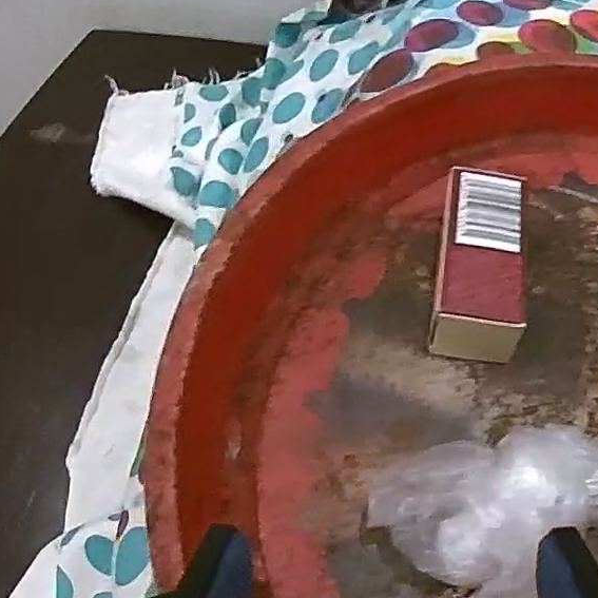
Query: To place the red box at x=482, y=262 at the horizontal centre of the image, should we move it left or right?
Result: Left
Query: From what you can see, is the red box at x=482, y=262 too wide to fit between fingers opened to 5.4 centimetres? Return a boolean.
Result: False
